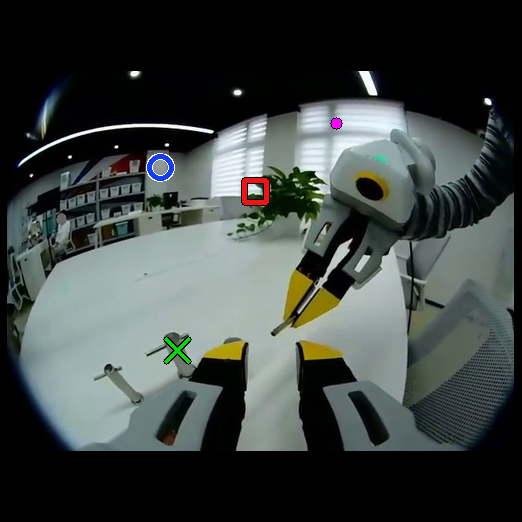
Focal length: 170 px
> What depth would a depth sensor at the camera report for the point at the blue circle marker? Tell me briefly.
Somewhere near 4.01 meters.
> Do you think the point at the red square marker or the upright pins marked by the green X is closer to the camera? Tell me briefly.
That would be the upright pins marked by the green X.
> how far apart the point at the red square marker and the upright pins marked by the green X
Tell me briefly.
Roughly 3.35 meters in a straight line.
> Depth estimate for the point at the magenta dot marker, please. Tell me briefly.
Approximately 1.83 meters.
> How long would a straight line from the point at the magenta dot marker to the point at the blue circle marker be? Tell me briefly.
~4.69 meters
